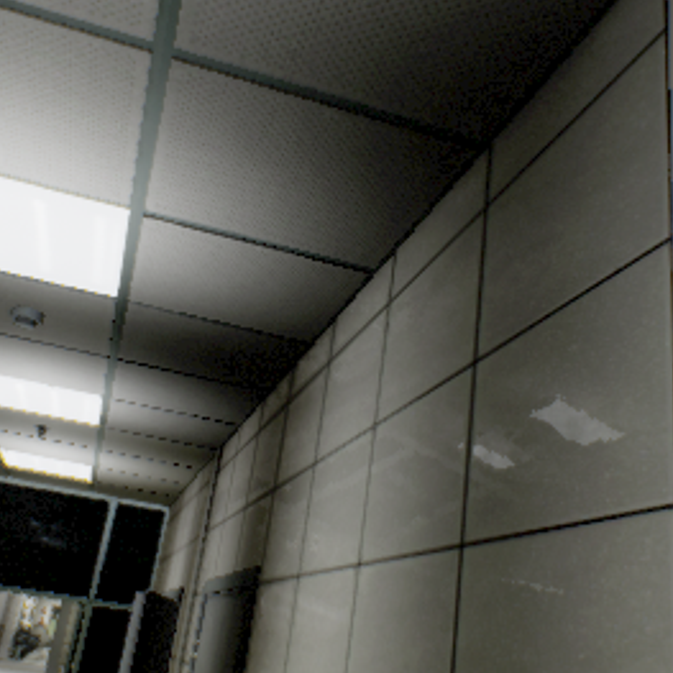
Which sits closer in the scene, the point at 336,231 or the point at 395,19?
the point at 395,19

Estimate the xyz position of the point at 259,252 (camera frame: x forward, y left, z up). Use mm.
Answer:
(3355, 318, 352)

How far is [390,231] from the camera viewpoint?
305 cm

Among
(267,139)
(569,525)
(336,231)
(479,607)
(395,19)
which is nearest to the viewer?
(569,525)

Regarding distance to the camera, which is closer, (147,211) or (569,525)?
(569,525)

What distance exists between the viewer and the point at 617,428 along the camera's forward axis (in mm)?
1534

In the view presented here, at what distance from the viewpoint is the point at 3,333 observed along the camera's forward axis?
15.9 ft

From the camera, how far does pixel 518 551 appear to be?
1788 mm

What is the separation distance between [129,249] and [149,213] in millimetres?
385

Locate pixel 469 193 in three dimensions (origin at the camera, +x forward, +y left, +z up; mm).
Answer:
(2570, -416, 454)

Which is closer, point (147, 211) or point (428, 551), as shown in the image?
point (428, 551)

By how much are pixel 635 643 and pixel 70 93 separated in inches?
84.3

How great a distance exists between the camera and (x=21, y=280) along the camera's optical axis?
13.1 ft

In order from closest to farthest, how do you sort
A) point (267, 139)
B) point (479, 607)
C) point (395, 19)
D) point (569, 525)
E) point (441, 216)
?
point (569, 525) < point (479, 607) < point (395, 19) < point (267, 139) < point (441, 216)

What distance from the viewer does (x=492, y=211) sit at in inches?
92.7

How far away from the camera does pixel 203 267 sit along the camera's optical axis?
3.57 m

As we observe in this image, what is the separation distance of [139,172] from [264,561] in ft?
7.33

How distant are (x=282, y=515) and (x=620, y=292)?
2.79 meters

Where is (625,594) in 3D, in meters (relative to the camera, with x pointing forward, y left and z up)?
(1.41, -0.49, -0.44)

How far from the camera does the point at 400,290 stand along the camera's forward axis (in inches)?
120

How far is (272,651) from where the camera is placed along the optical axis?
12.1ft

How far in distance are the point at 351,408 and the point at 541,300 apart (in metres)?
1.49

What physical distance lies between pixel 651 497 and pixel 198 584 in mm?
5556
